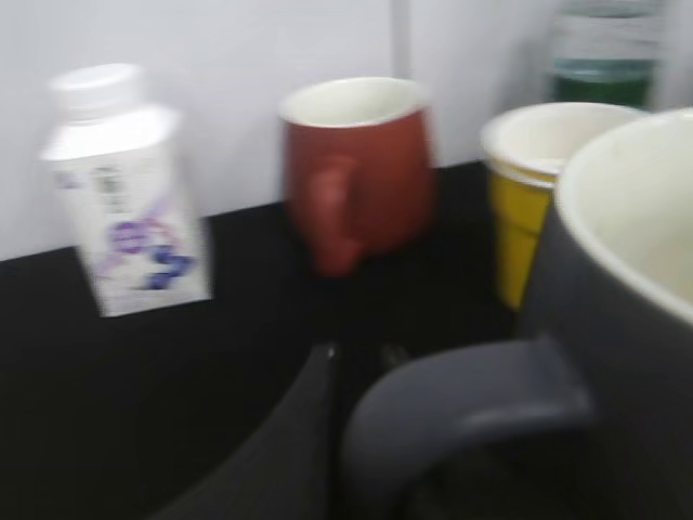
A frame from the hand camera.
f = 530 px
Distance of the red mug located at [357, 169] from the lens (centimeters)? Just the number. 26
How far is the white carton located at [123, 196] from where the picture was taken (centimeters)? Just the number. 25
Which object has the greater depth, point [42, 30] or point [155, 452]? point [42, 30]
Does point [302, 310] lie beyond 60 cm of the camera? No.
What's the range from the camera to point [299, 119] (centimeters)? Just the number. 30
How long would a straight line from the red mug located at [357, 169] to point [42, 30] be (centimeters)? Just the number. 18
please estimate depth for point [539, 54]
Measure in centimeters. Just the number. 36
Who's farther from the camera here, point [685, 95] or point [317, 80]? point [685, 95]
